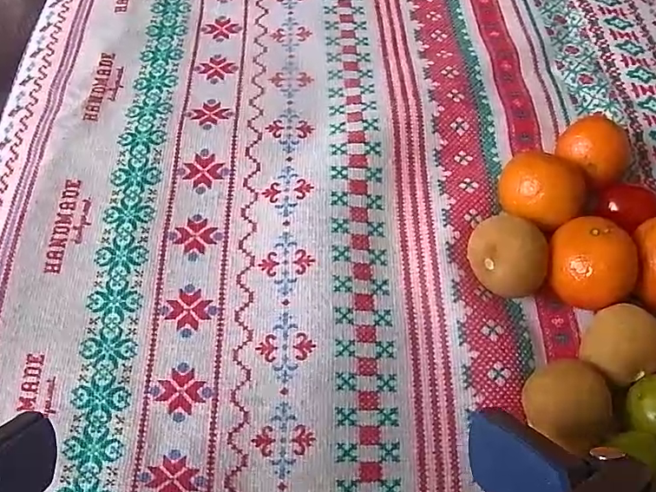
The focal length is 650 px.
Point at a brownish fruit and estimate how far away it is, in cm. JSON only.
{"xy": [508, 251], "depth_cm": 19.4}
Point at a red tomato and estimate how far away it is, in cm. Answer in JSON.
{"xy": [624, 204], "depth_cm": 20.5}
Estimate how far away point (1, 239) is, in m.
0.224
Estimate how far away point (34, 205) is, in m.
0.232
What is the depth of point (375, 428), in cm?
18.6
